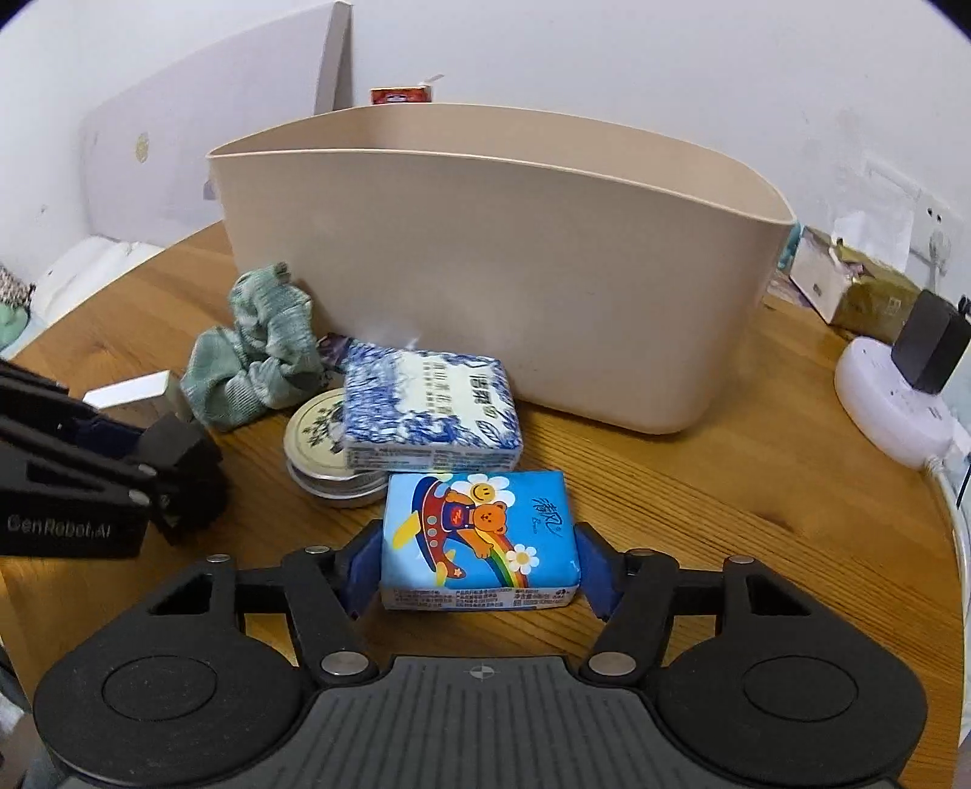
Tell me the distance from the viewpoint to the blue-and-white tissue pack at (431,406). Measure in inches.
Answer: 6.4 in.
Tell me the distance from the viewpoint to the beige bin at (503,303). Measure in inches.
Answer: 6.8 in.
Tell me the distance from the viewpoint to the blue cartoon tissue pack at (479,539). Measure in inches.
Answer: 5.7 in.
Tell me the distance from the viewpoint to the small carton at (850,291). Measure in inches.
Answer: 11.4 in.
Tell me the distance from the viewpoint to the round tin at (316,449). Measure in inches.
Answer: 6.8 in.
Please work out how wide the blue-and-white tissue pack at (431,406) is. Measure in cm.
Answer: 6.5 cm.
